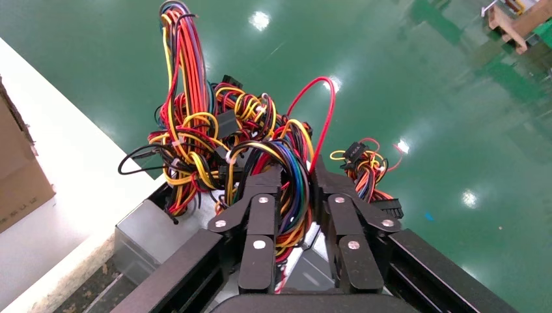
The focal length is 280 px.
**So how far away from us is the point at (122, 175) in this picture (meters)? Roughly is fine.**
0.54 m, roughly.

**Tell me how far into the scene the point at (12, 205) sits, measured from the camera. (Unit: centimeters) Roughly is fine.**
The camera is 39 cm from the point at (12, 205).

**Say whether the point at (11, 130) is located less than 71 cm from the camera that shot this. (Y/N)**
Y

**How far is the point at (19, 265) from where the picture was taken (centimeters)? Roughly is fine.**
Maybe 42 cm.

